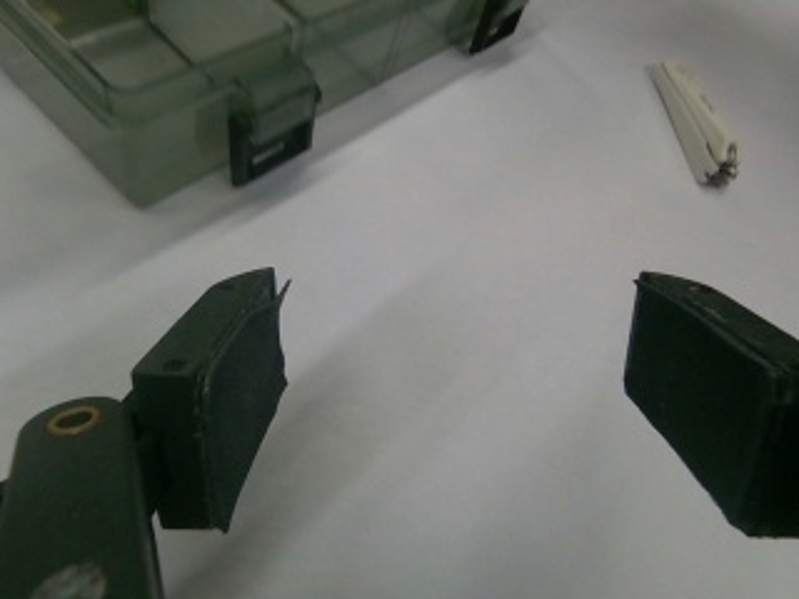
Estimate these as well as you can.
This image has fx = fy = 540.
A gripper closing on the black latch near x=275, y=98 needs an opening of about 0.027 m.
